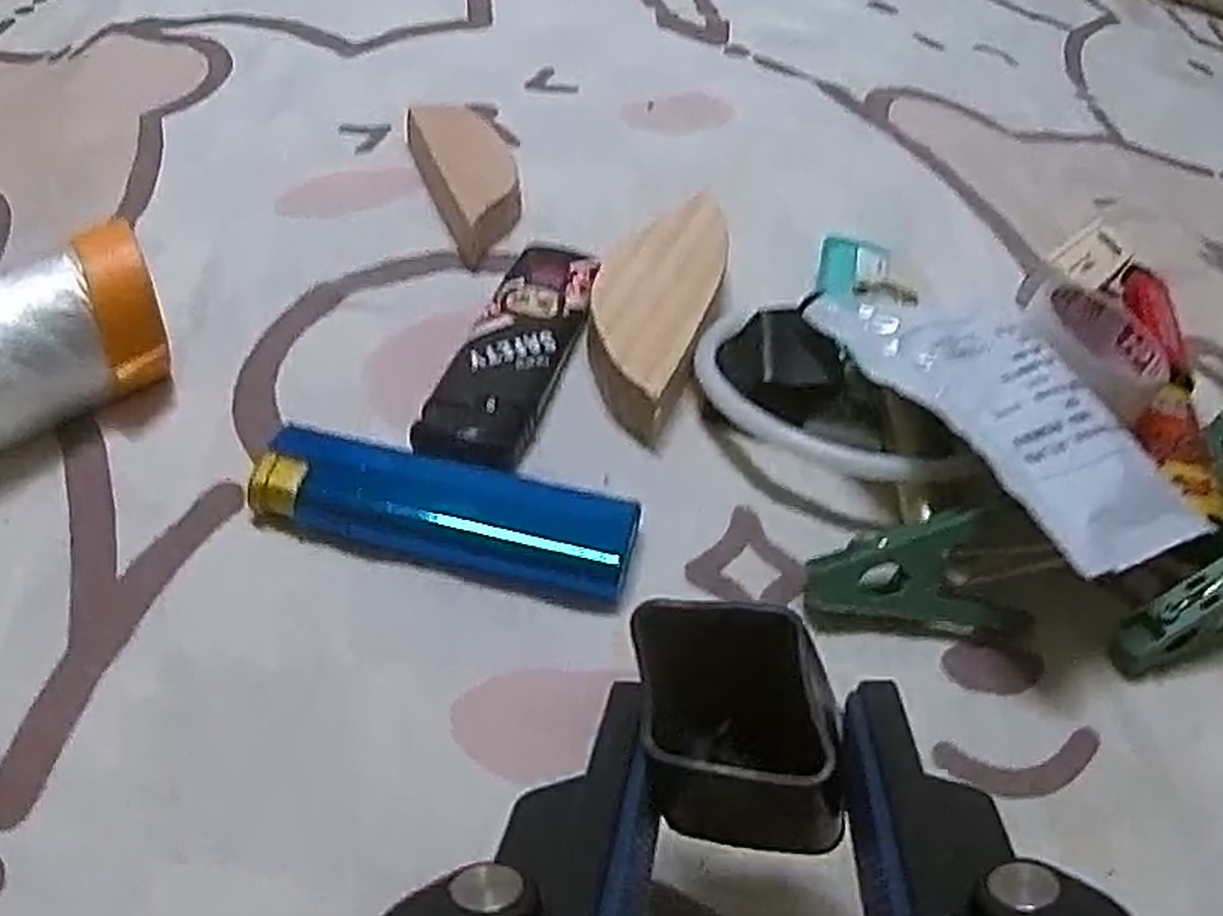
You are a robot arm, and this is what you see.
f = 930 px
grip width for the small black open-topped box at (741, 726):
2.4 centimetres.
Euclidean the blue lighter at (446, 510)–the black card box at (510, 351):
5.2 centimetres.
